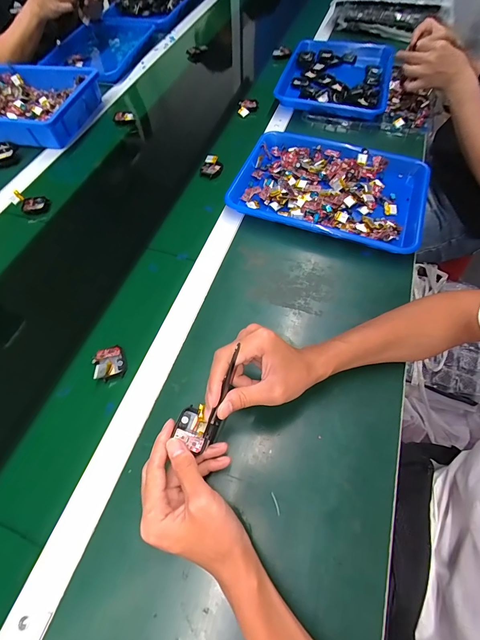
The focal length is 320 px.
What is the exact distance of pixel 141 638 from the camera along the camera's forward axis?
295 mm

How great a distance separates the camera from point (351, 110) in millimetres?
683

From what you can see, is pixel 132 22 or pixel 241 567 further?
pixel 132 22

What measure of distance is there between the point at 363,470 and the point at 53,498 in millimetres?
357

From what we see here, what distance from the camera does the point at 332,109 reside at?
69.8cm

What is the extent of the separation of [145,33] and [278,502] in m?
1.273

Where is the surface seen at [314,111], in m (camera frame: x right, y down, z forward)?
(0.168, -0.468, 0.711)

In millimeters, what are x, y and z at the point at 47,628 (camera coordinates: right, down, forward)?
(-182, 292, 299)

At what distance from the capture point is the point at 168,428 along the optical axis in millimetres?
321

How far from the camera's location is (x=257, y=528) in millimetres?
336

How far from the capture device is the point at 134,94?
2059 mm

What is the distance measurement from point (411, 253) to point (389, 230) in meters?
0.050

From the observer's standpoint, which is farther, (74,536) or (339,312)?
(339,312)

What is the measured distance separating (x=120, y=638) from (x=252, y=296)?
15.81 inches

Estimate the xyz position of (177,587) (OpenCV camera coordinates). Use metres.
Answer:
(-0.061, 0.263, 0.311)

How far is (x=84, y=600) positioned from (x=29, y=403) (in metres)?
0.873

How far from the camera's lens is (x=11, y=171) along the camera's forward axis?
2.201 feet

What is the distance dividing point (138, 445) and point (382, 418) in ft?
0.978

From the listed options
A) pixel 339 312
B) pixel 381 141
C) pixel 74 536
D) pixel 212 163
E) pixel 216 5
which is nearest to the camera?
pixel 74 536

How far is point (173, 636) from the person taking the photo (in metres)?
0.294

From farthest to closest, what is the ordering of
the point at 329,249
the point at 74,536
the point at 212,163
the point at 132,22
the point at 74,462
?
the point at 132,22
the point at 212,163
the point at 329,249
the point at 74,462
the point at 74,536

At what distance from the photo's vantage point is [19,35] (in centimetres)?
84.0

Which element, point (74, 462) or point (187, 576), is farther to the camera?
point (74, 462)
